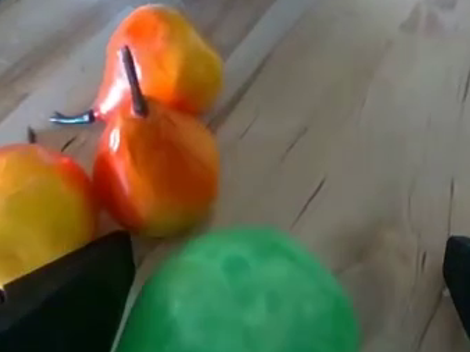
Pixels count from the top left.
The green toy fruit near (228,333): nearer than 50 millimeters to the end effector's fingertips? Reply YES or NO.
YES

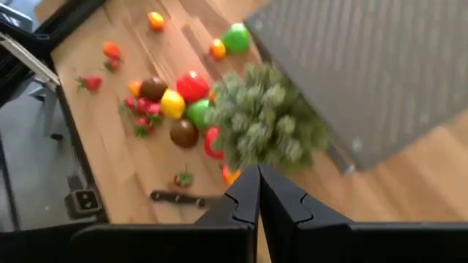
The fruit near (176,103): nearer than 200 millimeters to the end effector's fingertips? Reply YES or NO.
NO

